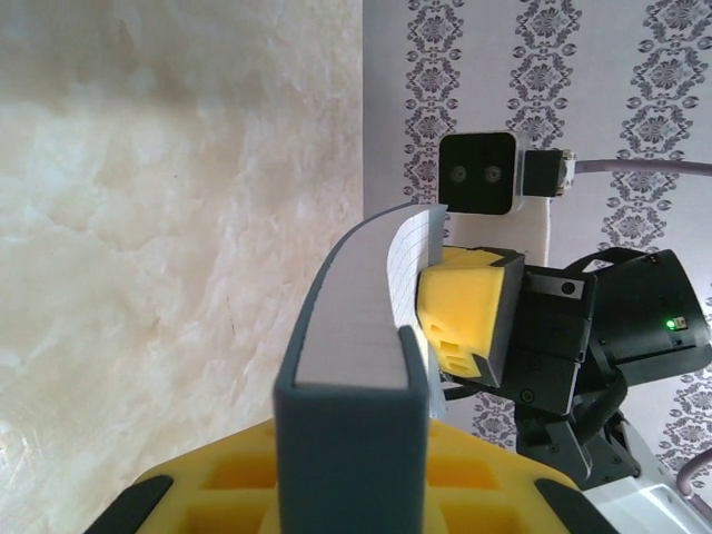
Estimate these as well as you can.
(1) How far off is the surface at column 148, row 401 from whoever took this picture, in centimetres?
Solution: 24.9cm
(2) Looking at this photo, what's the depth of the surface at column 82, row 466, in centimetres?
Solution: 21.1cm
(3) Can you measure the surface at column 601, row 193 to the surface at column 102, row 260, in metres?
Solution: 0.567m
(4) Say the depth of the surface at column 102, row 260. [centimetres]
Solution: 20.9cm
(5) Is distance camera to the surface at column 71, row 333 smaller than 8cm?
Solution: No
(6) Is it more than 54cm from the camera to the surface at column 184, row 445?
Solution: No
